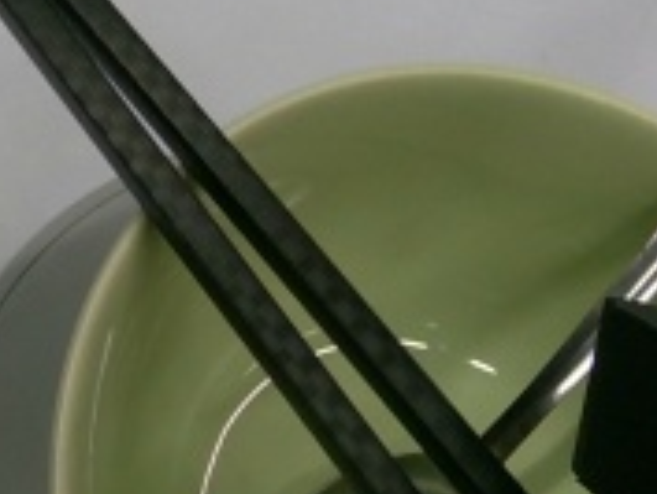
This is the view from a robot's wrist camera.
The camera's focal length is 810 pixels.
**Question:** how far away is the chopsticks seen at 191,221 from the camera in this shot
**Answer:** 104 millimeters

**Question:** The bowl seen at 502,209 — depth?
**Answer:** 148 millimeters

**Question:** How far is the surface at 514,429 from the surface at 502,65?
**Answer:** 123 millimeters

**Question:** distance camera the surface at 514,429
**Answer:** 137 millimeters

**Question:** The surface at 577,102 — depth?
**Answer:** 134 millimeters

